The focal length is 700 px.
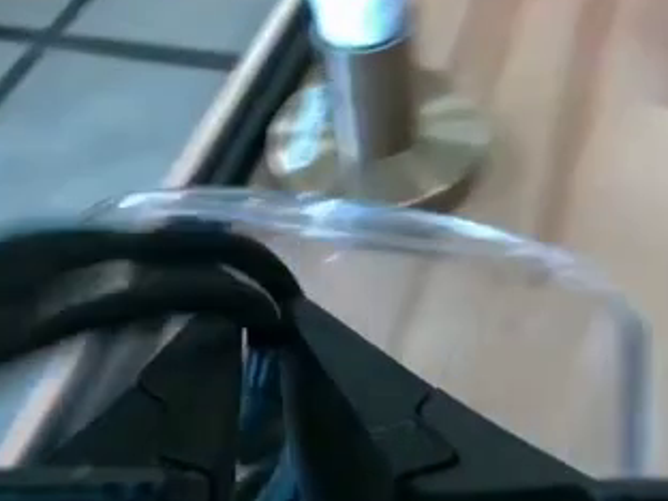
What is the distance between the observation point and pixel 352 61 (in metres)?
0.280

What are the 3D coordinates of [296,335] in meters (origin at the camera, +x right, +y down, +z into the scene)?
(-0.005, 0.011, 0.094)

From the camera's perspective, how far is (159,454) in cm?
6.0

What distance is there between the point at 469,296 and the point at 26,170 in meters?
1.556

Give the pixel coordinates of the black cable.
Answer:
(48,294)

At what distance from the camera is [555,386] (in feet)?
0.899

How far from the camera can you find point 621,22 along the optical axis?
15.25 inches

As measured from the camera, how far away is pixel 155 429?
0.064 m

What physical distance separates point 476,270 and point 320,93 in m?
0.120

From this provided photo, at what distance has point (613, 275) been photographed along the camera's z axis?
29.9 centimetres

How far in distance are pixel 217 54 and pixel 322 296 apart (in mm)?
1625

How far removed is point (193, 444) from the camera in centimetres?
6.3

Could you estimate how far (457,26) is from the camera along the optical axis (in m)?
0.401

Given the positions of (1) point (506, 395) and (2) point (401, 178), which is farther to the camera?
(2) point (401, 178)

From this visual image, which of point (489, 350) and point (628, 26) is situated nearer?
point (489, 350)

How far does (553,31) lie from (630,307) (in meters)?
0.170

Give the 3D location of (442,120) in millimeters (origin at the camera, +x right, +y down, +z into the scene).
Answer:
(49, -61, 337)

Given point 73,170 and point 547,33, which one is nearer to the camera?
point 547,33
